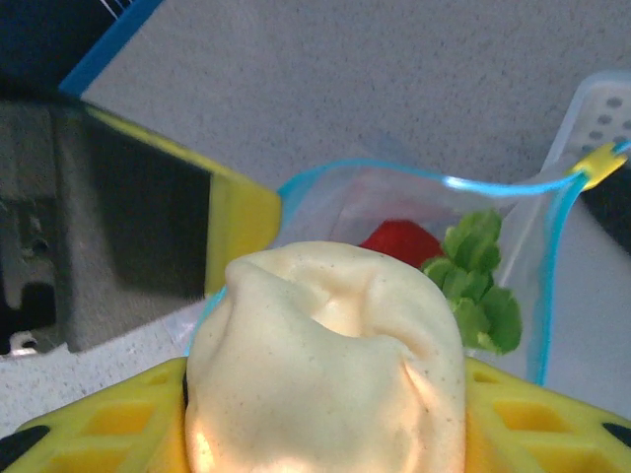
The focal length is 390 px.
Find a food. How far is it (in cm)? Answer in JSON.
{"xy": [325, 367], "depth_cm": 6.7}
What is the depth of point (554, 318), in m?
0.26
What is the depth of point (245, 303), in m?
0.07
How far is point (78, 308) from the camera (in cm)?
9.1
